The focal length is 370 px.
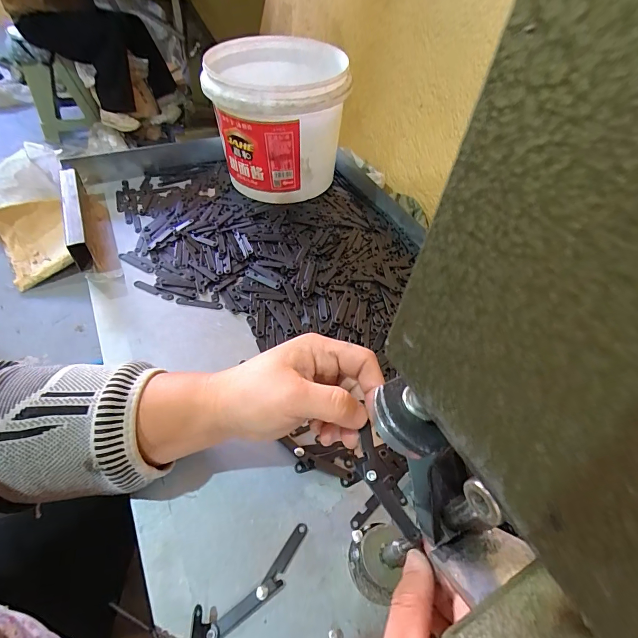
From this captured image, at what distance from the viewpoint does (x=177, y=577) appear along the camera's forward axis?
0.823ft

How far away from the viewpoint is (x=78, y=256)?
409 mm

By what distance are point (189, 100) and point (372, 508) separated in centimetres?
258.9

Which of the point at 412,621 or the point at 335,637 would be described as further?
the point at 335,637

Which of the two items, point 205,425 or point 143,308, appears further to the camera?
point 143,308

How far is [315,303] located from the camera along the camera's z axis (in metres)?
0.42

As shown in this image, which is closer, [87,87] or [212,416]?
[212,416]

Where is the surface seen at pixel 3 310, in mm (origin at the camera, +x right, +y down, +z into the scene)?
(-1184, -31, 1371)

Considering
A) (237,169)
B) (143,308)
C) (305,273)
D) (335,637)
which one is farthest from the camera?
(237,169)

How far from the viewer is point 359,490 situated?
0.29 meters

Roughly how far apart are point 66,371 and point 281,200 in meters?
0.36

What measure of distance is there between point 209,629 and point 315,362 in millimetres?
180

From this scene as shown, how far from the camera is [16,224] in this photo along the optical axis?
1579 mm

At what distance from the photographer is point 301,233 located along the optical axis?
49.3 centimetres

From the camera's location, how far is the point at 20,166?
1613 millimetres

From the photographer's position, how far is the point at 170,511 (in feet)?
0.90

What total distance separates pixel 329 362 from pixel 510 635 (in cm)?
16.4

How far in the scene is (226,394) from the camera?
23.6 centimetres

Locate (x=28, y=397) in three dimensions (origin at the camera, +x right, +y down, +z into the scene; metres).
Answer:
(-0.202, 0.055, 0.254)

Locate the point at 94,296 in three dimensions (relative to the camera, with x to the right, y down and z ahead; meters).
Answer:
(-0.249, -0.025, 0.406)

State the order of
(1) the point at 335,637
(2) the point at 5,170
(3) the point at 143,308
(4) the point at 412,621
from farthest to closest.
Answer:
(2) the point at 5,170 → (3) the point at 143,308 → (1) the point at 335,637 → (4) the point at 412,621

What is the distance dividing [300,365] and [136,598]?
1.468 ft

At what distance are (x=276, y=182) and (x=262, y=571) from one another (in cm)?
44.5
